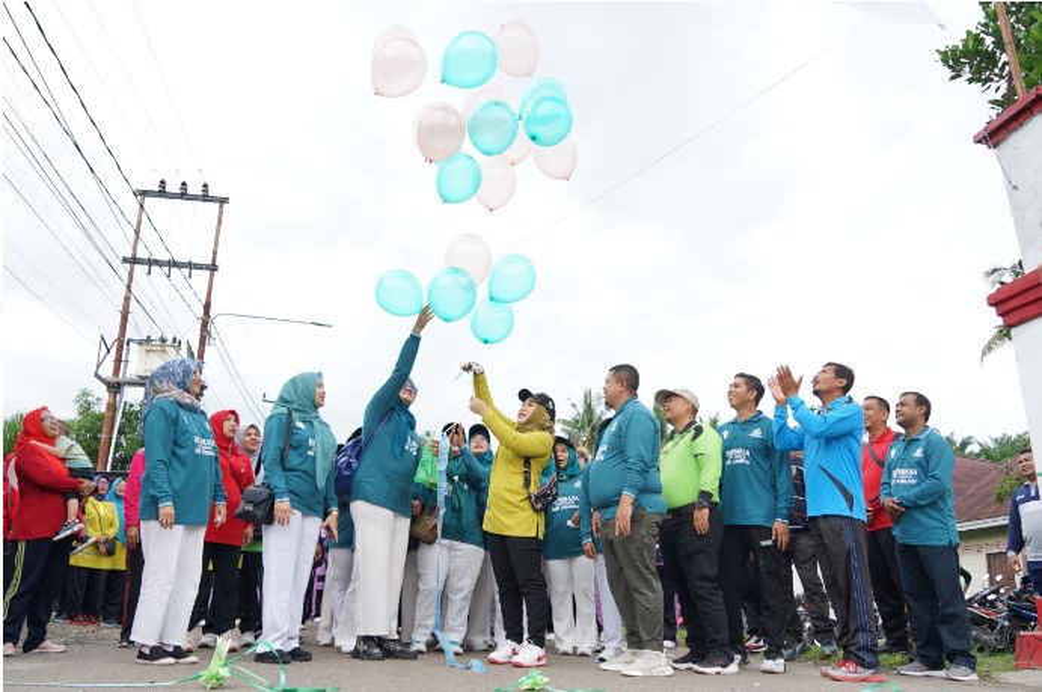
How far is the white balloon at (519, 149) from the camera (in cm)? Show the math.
Edges: (524, 131), (501, 158)
True size ≈ 31.3 cm
Apparent size = sqrt((524 - 501)^2 + (158 - 131)^2) = 35 px
Focal length ≈ 810 px
Distance from the camera = focal length * true size / apparent size = 810 * 31.3 / 35 = 724.4 cm
